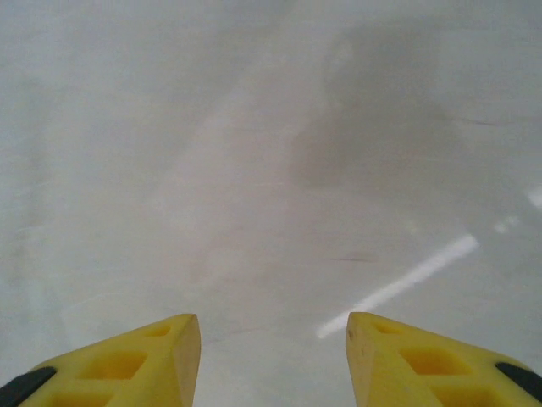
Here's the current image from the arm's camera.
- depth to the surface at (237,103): 135 mm
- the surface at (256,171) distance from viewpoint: 144 mm
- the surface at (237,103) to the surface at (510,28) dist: 93 mm
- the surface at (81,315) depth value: 226 mm
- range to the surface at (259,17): 119 mm
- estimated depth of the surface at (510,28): 100 mm
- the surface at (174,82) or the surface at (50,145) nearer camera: the surface at (174,82)
